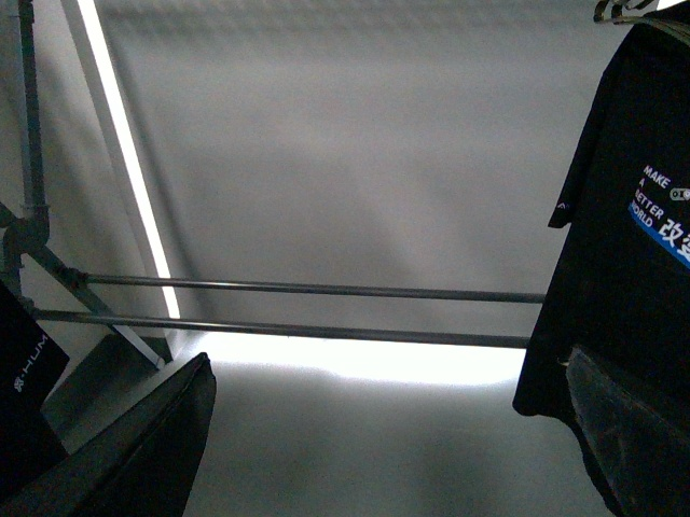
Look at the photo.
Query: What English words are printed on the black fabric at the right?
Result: The printed English words read "MAKE A BETTER WORLD".
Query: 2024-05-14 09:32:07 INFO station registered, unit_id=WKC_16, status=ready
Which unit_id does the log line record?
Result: WKC_16
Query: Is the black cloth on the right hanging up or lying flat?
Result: It is hanging up.
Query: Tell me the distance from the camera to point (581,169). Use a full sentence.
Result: The distance from the camera to point (581,169) comes out to 68.9 cm.
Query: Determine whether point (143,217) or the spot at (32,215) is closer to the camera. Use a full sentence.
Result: Of point (143,217) and the spot at (32,215), the one in front from the camera's view is the spot at (32,215).
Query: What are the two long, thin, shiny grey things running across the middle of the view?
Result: They are metal rails or bars that look like part of a rack.
